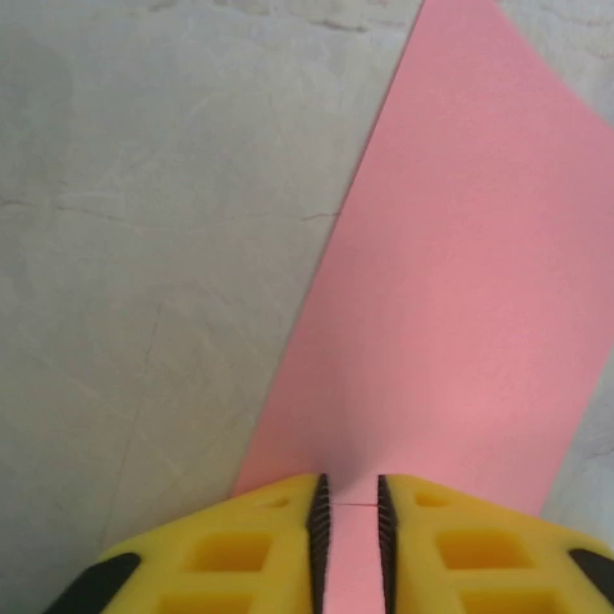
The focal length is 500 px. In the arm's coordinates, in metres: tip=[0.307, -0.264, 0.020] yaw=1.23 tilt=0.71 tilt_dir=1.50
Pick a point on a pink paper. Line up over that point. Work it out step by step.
Pink paper: at (498, 230)
Where the gripper would land: (336, 487)
Error right in the image ≈ 0.043 m
Error up in the image ≈ 0.045 m
Image right, in the arm's axes = (cos(yaw), sin(yaw)) = (cos(1.23), sin(1.23)) = (0.334, 0.942)
Image up, in the arm's axes = (-sin(yaw), cos(yaw)) = (-0.942, 0.334)
Move = error right × image right + error up × image up = 0.043 × (0.334, 0.942) + 0.045 × (-0.942, 0.334) = (-0.028, 0.056) m
New position = tip + move = (0.307, -0.264) + (-0.028, 0.056) = (0.279, -0.208) m
Distance to move = √((-0.028)² + 0.056²) = 0.063 m
Lined up to begin with (within 0.02 m)? 0.063 ≥ 0.02, so no
